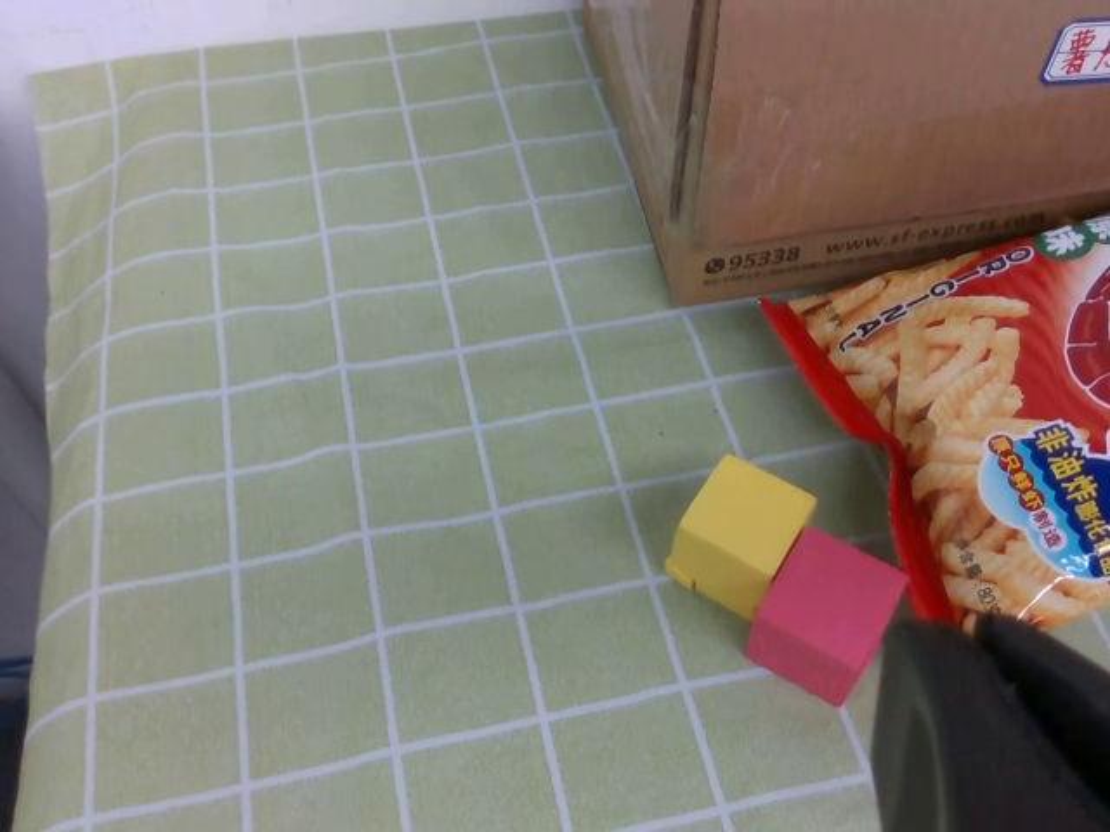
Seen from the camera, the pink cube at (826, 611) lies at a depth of 0.325m.
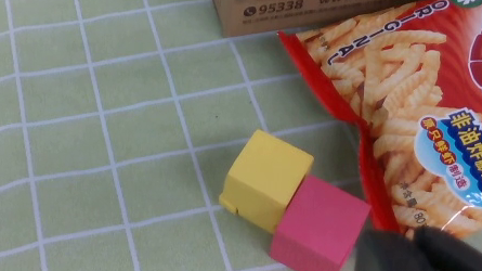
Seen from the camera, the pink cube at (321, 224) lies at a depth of 0.325m.
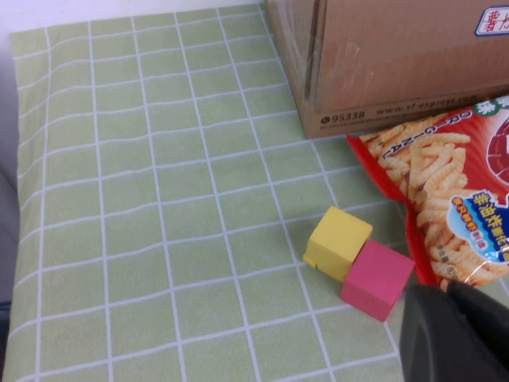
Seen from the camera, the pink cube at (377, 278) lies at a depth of 0.324m.
